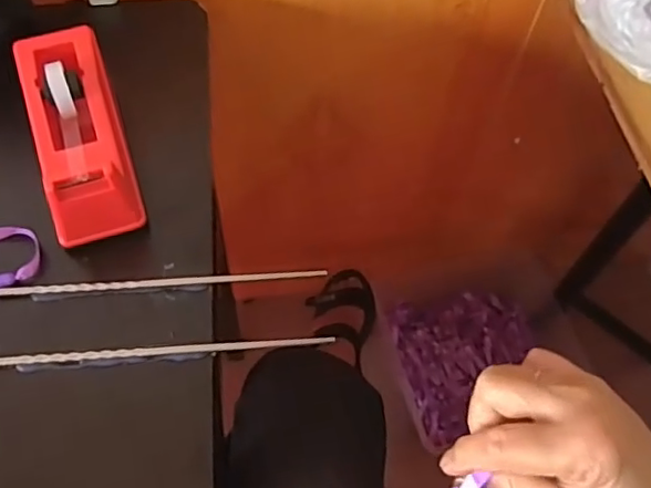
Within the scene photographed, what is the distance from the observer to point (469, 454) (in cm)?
33.4

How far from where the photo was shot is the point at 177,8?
61.0 cm

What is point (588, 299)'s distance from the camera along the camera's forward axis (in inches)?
42.95

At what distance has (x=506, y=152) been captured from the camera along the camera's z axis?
939 millimetres

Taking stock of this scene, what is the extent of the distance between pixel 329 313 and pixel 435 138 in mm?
312

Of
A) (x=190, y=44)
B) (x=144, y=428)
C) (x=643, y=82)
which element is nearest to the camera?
(x=144, y=428)

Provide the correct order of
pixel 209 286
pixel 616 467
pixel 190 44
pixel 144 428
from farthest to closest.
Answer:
pixel 190 44, pixel 209 286, pixel 144 428, pixel 616 467

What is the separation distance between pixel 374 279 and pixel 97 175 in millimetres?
803

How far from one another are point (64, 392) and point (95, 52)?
242mm

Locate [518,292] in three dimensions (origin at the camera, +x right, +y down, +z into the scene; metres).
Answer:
(0.340, 0.085, 1.158)

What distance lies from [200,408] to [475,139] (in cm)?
65.1

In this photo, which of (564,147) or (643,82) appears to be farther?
(564,147)

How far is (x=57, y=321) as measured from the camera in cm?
41.4

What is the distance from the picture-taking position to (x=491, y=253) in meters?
1.127

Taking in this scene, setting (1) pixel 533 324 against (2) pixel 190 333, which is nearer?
(2) pixel 190 333

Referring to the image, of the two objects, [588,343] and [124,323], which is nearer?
[124,323]

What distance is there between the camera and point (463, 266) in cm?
115.3

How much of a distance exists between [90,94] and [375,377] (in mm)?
866

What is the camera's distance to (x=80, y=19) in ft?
1.892

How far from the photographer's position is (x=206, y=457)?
37.8 centimetres

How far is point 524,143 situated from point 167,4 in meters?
0.543

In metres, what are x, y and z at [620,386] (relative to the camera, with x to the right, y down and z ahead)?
(0.477, 0.230, 1.080)

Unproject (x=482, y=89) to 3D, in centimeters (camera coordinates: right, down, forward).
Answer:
(19.8, -19.9, 81.3)
